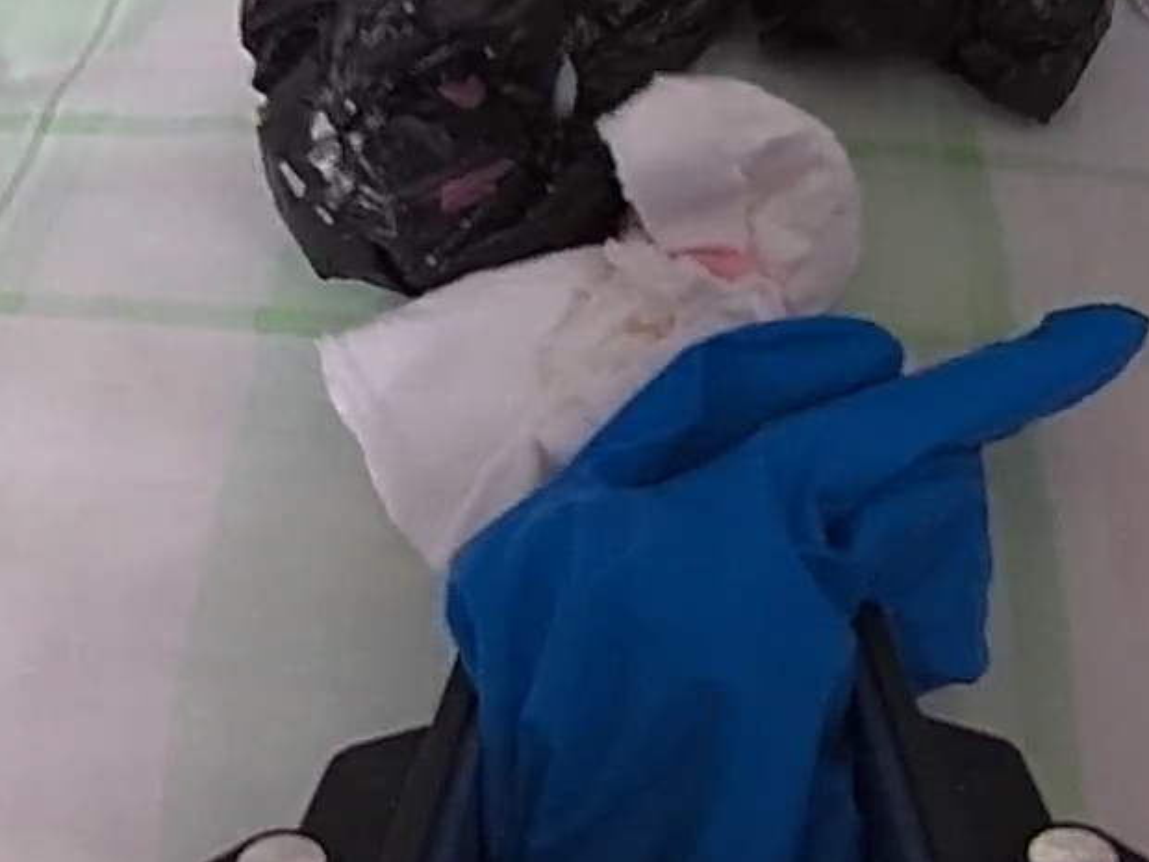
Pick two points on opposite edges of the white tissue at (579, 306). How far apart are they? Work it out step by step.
Physical size: about 7.8 cm
Opposite edges: (361, 454), (833, 136)
Size in pixels = sqrt((833 - 361)^2 + (454 - 136)^2) = 569 px
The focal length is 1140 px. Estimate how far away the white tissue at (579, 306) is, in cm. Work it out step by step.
Distance = focal length * physical size / size in pixels = 1140 * 7.8 / 569 = 15.6 cm
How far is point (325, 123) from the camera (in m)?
0.155
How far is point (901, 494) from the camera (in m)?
0.125
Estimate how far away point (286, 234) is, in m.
0.183
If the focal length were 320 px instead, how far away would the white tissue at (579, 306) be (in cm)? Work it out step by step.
Distance = focal length * physical size / size in pixels = 320 * 7.8 / 569 = 4.4 cm
